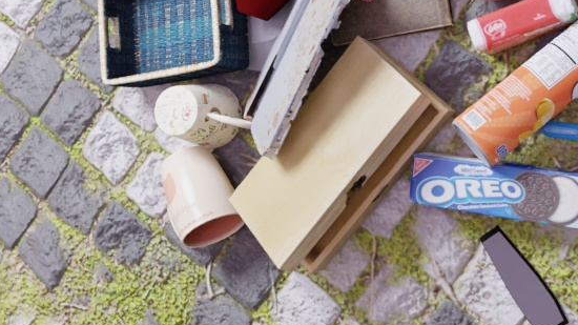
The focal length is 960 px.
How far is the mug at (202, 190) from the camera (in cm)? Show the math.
Edge pixels: (185, 147), (212, 243)
Physical span ≈ 12.2 cm
Apparent span = √((212 - 185)² + (243 - 147)²) = 100 px
Depth = focal length × physical span / apparent span = 960 × 12.2 / 100 = 117.1 cm
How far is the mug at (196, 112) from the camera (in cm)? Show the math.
Edge pixels: (155, 120), (251, 120)
Physical span ≈ 11.6 cm
Apparent span = 251 - 155 = 96 px
Depth = focal length × physical span / apparent span = 960 × 11.6 / 96 = 116.0 cm
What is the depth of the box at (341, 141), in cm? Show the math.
Edge pixels: (409, 73), (262, 247)
Physical span ≈ 25.8 cm
Apparent span = √((409 - 262)² + (247 - 73)²) = 228 px
Depth = focal length × physical span / apparent span = 960 × 25.8 / 228 = 108.6 cm
